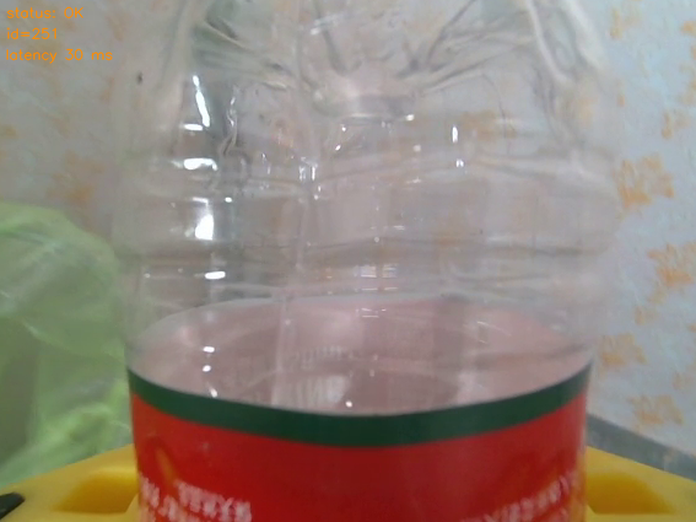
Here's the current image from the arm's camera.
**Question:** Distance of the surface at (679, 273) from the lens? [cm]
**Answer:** 45.2 cm.

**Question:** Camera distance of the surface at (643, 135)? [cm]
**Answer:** 40.5 cm.

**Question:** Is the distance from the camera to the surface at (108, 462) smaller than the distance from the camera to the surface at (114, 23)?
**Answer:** Yes.

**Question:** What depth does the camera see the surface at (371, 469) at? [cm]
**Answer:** 3.2 cm.

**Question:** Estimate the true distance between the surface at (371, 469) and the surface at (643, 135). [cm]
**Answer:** 46.5 cm.

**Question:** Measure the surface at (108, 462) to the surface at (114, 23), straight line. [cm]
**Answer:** 43.1 cm.

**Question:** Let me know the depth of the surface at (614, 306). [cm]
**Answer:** 49.8 cm.

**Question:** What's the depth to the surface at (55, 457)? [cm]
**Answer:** 32.7 cm.

